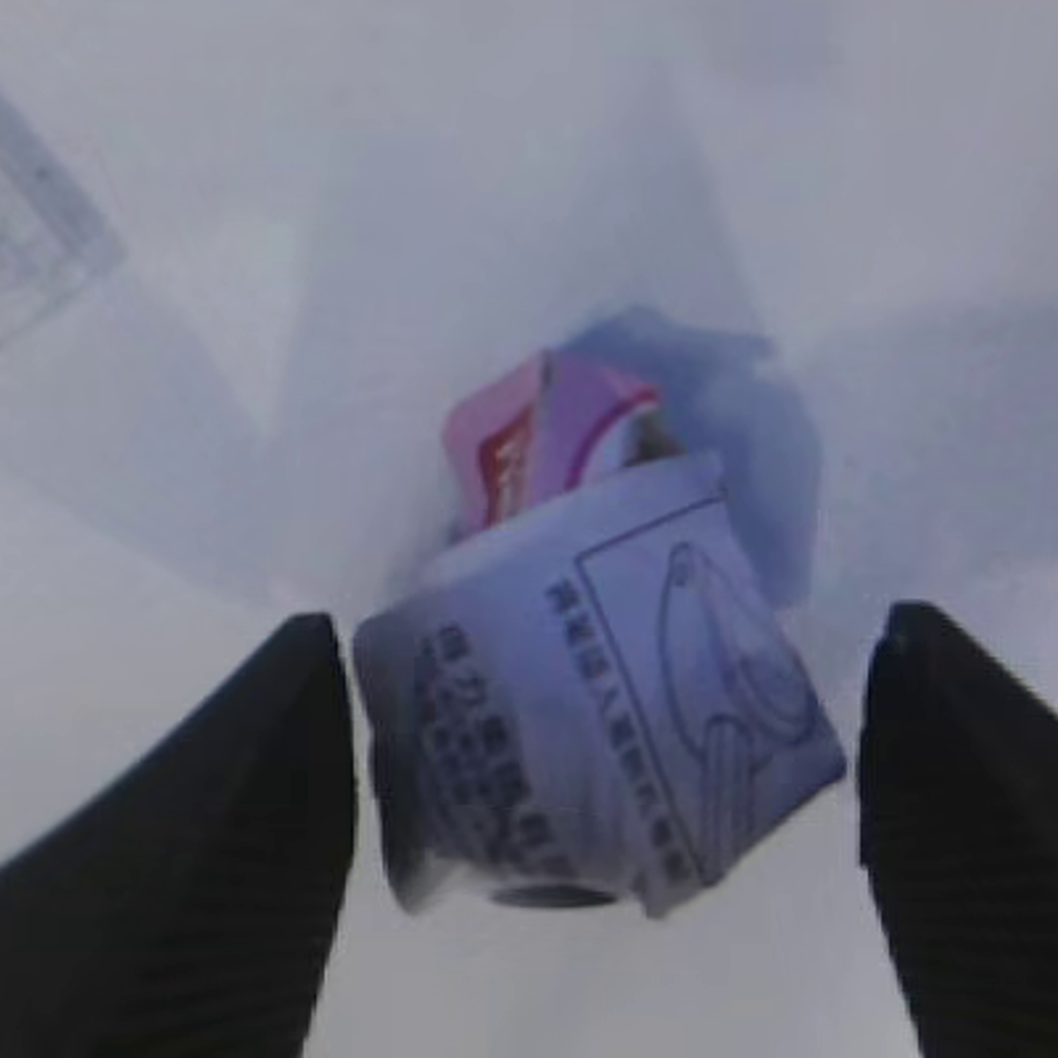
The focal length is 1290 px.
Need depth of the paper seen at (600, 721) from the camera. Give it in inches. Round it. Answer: 4 inches
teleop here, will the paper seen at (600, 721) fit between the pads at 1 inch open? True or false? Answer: False
